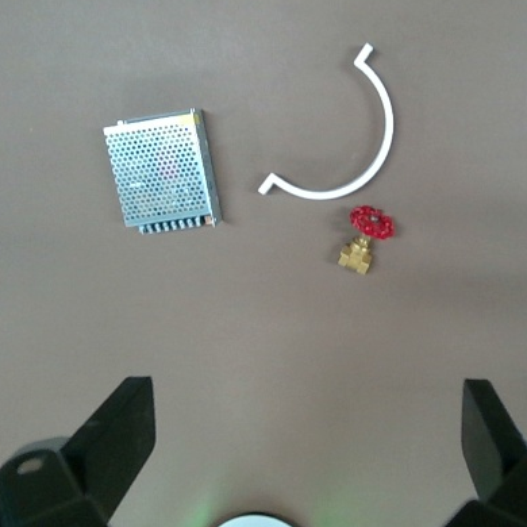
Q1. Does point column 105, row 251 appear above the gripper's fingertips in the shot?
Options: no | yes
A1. yes

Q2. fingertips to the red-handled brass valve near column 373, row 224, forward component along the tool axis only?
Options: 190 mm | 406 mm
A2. 406 mm

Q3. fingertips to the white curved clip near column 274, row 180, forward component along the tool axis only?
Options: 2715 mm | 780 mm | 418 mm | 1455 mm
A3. 418 mm

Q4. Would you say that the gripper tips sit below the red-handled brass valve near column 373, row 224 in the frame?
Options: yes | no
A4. yes

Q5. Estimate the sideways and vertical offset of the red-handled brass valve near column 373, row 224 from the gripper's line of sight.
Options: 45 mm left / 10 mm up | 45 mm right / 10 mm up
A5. 45 mm right / 10 mm up

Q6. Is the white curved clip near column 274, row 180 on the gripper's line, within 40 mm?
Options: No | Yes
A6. No

